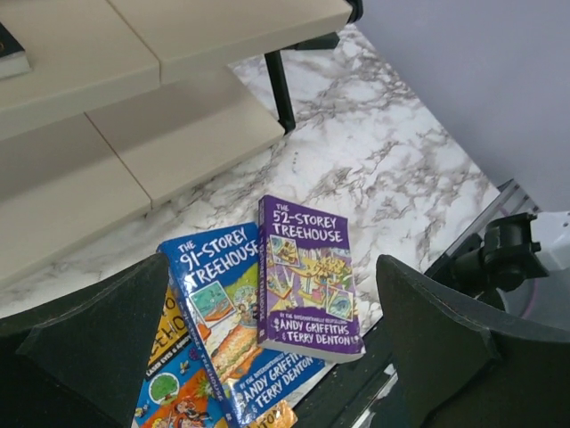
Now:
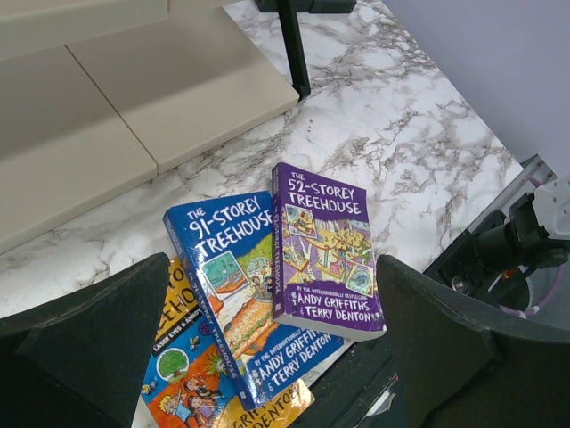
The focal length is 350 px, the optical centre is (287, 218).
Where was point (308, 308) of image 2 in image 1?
[290, 333]
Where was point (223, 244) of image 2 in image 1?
[212, 275]
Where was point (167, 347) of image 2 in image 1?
[159, 372]
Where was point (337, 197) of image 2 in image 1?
[320, 226]
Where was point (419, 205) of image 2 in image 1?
[399, 231]
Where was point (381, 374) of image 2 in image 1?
[362, 394]
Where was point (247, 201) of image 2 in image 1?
[234, 232]
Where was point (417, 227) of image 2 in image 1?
[397, 252]
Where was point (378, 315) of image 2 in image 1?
[357, 338]
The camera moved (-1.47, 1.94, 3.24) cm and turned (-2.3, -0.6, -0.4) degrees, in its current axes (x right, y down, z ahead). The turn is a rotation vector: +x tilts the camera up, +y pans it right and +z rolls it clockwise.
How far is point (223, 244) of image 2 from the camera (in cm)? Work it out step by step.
Same point in image 1: (212, 275)
Lens distortion: small
Without the rotation = (212, 275) rotated by (2.3, 0.6, 0.4) degrees = (216, 260)
Parallax in y = 260 - 244 = 16 px
Pixels from centre = 260 - 218 = 42 px
Depth = (focal length · move down - pixels from centre · move ahead) / parallax = (350 · 1.94 - 42 · 3.24) / 16 = (679 - 136.08) / 16 = 542.92 / 16 = 33.9 cm
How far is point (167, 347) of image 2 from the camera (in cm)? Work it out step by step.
Same point in image 1: (159, 372)
Lens distortion: small
Without the rotation = (159, 372) rotated by (2.3, 0.6, 0.4) degrees = (164, 354)
Parallax in y = 354 - 347 = 7 px, too small to triangulate
Estimated depth ≈ 32.1 cm
